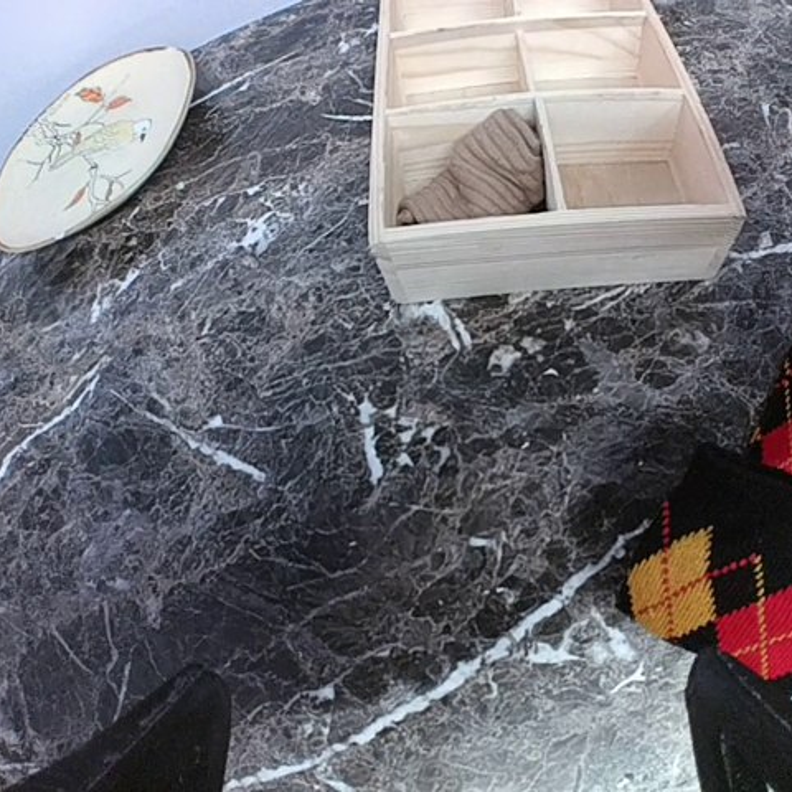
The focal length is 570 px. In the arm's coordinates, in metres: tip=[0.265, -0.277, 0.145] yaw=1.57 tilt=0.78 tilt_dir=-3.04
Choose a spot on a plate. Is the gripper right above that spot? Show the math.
Plate: pixel (99, 141)
Going straight down, the gripper lands at: (489, 644)
Offset right in the image ≈ -0.280 m
Offset up in the image ≈ 0.326 m
Image right, in the arm's axes = (cos(yaw), sin(yaw)) = (cos(1.57), sin(1.57)) = (0.001, 1.000)
Image up, in the arm's axes = (-sin(yaw), cos(yaw)) = (-1.000, 0.001)
Move = offset right * image right + offset up * image up = -0.280 * (0.001, 1.000) + 0.326 * (-1.000, 0.001) = (-0.326, -0.280) m
Goal = tip + move = (0.265, -0.277) + (-0.326, -0.280) = (-0.061, -0.557) m
Distance to move = sqrt((-0.326)^2 + (-0.280)^2) = 0.430 m
Lined up (within 0.02 m)? 0.430 >= 0.02, so no
